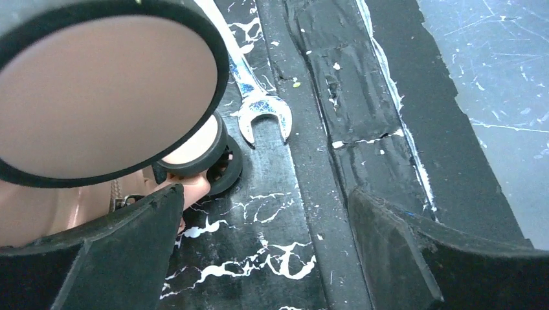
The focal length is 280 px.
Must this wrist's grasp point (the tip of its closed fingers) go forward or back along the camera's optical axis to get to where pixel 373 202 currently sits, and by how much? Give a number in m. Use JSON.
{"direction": "back", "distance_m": 0.033}

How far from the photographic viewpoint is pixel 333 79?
260mm

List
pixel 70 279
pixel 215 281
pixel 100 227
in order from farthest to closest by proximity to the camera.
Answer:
pixel 215 281
pixel 100 227
pixel 70 279

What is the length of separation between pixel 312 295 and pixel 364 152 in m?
0.122

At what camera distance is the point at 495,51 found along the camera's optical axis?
0.829 feet

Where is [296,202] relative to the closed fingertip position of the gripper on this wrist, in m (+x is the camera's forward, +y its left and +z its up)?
(0.077, -0.024, -0.018)

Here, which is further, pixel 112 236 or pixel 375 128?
pixel 375 128

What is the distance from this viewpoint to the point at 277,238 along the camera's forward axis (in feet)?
0.718

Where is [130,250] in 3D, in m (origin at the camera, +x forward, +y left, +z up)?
(0.093, 0.047, -0.031)

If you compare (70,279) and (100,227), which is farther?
(100,227)

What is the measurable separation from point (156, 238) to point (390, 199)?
0.181 meters

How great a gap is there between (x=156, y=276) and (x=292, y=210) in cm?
12.8

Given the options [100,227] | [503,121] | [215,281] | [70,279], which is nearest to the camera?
[70,279]

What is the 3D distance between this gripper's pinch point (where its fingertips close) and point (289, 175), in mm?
85

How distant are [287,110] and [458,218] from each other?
6.27 inches

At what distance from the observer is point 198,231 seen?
0.735ft

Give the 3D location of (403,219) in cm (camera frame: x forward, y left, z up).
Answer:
(9.6, -4.6, -2.1)

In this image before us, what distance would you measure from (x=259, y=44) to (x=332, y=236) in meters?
0.189

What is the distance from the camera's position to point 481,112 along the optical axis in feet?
0.777

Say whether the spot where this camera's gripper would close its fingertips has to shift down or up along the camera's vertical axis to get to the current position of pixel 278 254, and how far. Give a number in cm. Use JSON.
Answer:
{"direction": "down", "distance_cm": 5.7}

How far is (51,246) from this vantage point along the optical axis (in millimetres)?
67

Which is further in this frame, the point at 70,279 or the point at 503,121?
the point at 503,121

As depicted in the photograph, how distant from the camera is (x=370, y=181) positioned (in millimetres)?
230

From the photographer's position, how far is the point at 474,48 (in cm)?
25.5

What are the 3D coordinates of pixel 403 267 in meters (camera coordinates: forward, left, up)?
(0.089, -0.043, -0.035)

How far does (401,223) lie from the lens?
0.093m

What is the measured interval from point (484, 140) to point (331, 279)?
171 mm
